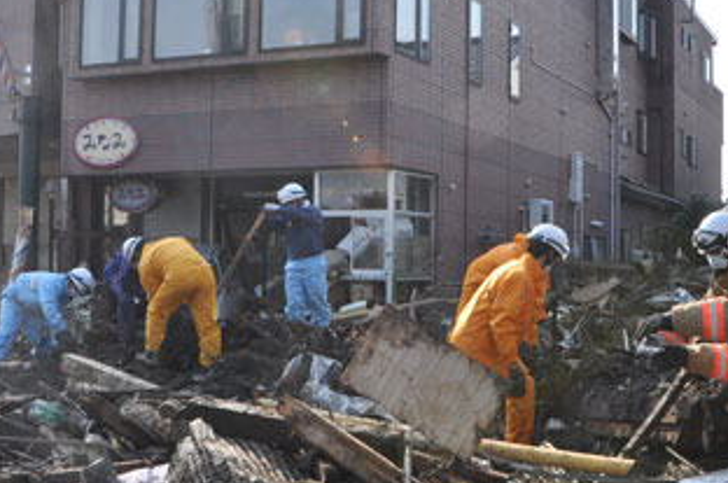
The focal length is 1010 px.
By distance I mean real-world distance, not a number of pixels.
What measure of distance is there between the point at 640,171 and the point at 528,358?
19885mm

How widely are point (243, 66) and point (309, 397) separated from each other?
27.9 ft

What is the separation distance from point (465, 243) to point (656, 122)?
13.4m

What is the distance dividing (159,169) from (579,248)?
9521 mm

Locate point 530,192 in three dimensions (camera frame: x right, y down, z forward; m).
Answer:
(3.22, -0.95, 19.31)

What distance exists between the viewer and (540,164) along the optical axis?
65.2ft

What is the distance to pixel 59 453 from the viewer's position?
733 centimetres

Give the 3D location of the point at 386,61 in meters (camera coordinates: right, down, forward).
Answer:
(0.33, -2.57, 14.47)

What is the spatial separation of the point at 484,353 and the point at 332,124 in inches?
325

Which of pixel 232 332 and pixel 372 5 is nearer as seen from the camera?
pixel 232 332

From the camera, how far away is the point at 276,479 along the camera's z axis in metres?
5.44

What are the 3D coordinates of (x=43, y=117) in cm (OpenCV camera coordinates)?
(-561, -218, 1827)

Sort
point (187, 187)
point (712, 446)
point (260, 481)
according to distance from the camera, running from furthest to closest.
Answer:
point (187, 187), point (712, 446), point (260, 481)

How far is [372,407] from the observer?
7863 mm

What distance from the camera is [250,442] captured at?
19.6 feet

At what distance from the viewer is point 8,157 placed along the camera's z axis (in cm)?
2135

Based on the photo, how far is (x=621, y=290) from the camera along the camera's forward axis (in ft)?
45.2

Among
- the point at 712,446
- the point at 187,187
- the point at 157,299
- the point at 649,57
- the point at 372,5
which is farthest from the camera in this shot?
the point at 649,57

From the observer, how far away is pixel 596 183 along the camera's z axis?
22717 millimetres

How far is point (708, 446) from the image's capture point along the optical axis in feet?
21.0

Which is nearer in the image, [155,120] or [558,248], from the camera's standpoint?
[558,248]

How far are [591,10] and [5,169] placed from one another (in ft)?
43.5
